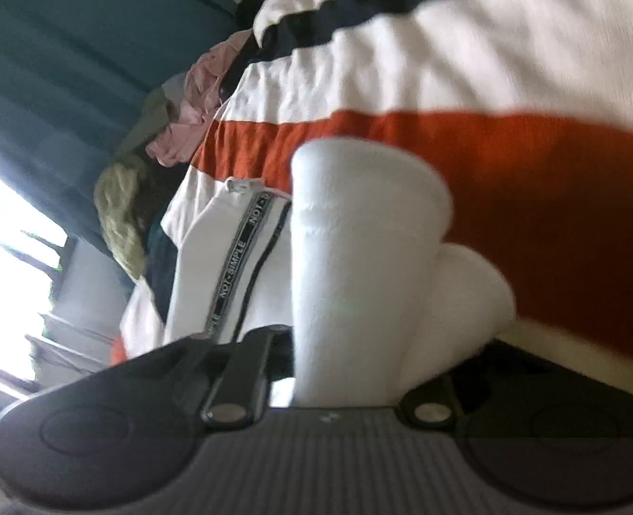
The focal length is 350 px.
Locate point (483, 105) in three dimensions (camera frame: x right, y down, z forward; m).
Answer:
(0.085, -0.077, 0.153)

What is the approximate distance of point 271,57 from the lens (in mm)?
484

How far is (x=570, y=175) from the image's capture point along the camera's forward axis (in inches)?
4.19

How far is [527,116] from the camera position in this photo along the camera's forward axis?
5.07 inches

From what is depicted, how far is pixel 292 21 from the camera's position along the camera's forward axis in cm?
44.3

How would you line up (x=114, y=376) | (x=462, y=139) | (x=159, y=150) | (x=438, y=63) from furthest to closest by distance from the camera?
(x=159, y=150)
(x=438, y=63)
(x=462, y=139)
(x=114, y=376)

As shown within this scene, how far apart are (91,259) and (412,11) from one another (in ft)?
5.737

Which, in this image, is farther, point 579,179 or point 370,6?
point 370,6

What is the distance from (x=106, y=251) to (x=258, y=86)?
4.345 feet

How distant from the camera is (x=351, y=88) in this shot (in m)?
0.267

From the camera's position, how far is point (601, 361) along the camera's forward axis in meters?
0.082

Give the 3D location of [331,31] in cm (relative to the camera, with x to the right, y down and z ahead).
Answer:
(1.5, -26.6, 35.4)

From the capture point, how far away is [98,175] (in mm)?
1368

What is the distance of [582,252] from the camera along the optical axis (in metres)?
0.097

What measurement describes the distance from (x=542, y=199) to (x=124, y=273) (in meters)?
1.780

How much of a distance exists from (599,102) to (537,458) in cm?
13.6

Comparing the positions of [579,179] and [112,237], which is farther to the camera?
[112,237]
